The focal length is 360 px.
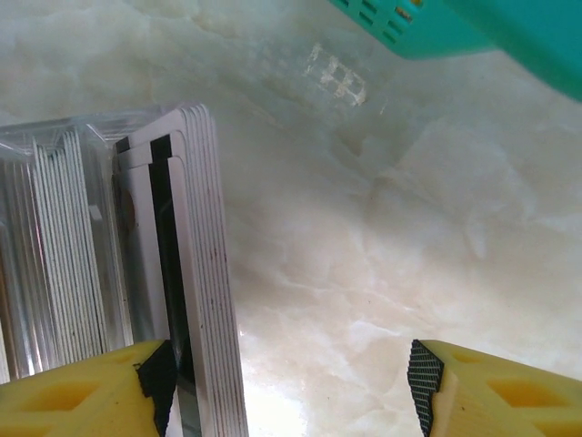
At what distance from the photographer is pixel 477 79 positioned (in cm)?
14.8

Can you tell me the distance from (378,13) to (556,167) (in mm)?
103

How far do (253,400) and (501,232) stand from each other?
0.132m

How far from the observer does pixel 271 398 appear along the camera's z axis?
0.161 m

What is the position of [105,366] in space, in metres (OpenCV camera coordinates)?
(-0.039, 0.030, 0.075)

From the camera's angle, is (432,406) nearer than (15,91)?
Yes

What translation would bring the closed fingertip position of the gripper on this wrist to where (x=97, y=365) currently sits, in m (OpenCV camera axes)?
(-0.042, -0.005, -0.018)

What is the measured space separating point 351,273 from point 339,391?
0.178 feet

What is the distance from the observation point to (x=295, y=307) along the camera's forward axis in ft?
0.514

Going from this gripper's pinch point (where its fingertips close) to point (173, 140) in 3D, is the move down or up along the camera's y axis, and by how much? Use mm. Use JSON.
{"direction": "up", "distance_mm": 54}

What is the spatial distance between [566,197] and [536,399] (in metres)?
0.120

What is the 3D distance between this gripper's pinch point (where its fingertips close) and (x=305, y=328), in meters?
0.065

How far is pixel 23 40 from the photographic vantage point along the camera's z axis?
5.72 inches

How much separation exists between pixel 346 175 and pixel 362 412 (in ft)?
0.352

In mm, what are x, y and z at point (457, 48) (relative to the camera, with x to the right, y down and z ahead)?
(46, -48, 98)

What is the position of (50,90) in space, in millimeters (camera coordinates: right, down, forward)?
(-100, -55, 147)

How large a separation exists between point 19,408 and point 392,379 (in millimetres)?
141

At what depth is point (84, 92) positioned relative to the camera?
0.147 meters

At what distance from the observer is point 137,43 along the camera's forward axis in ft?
0.478

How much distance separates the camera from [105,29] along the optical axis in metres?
0.145

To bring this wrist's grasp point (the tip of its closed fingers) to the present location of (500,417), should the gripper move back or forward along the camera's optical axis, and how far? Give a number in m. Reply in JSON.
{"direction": "back", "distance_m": 0.036}

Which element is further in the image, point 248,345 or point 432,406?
point 248,345

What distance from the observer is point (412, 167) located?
0.151 m

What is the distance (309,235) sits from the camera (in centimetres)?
15.4

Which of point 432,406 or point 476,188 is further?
point 476,188
